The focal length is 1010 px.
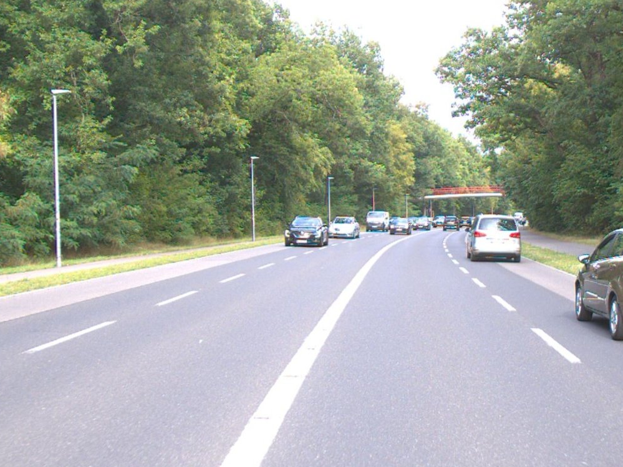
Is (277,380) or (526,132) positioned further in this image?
(526,132)

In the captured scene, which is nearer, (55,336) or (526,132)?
(55,336)

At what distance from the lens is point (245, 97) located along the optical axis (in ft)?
236

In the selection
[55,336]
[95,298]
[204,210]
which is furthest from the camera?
[204,210]

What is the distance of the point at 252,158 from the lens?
3071 inches

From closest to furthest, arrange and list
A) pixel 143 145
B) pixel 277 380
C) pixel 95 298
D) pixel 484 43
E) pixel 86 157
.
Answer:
1. pixel 277 380
2. pixel 95 298
3. pixel 86 157
4. pixel 143 145
5. pixel 484 43

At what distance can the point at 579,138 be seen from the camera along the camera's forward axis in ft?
234

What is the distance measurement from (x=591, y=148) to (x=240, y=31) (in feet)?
91.4

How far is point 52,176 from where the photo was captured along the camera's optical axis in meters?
36.7

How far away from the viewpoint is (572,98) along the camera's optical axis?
64.6 metres

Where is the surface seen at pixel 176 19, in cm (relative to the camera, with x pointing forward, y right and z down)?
(4492, -589, -896)

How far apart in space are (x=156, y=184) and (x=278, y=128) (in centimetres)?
2518

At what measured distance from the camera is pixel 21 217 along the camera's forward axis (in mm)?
37029

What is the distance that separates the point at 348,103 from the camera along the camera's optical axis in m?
71.7

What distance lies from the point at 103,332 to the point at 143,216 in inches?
1410

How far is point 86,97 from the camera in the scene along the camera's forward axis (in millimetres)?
40236

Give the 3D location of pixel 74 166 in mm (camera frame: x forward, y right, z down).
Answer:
(37188, -8479, -2317)

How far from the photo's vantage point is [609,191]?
62643mm

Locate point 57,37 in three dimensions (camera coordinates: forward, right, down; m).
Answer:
(36.92, -9.02, -6.68)

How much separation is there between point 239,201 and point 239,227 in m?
2.65

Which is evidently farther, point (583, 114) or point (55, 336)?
point (583, 114)

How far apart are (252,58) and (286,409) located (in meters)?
71.7

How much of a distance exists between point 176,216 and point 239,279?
30.5 meters
